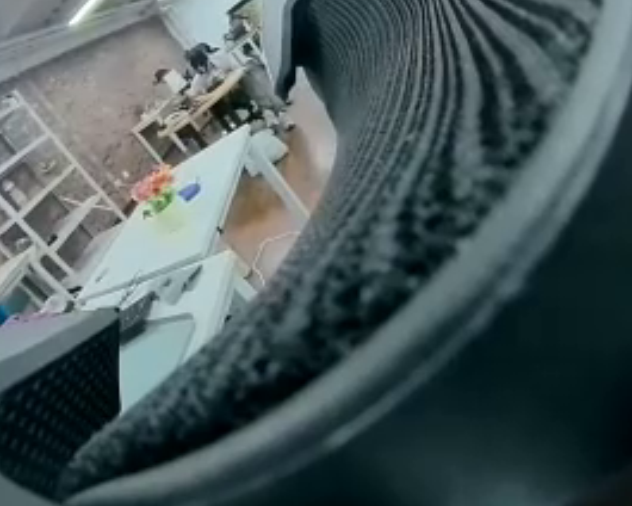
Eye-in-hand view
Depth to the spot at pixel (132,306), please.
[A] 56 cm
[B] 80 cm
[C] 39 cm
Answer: B
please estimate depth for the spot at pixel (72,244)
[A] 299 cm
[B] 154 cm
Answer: A
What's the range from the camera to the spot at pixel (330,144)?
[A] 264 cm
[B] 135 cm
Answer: A
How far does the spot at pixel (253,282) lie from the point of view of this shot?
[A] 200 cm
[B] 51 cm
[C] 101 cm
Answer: A
